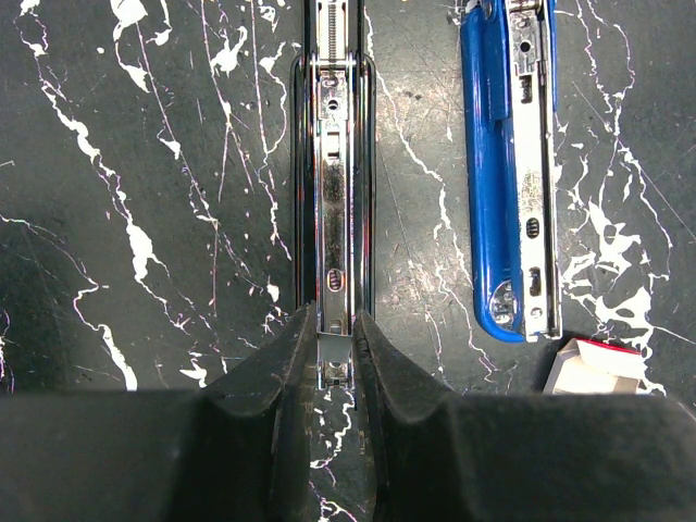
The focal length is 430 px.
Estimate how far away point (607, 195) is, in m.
0.201
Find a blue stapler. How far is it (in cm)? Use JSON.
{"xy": [508, 35], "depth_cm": 15.9}
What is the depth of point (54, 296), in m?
0.216
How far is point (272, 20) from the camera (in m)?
0.185
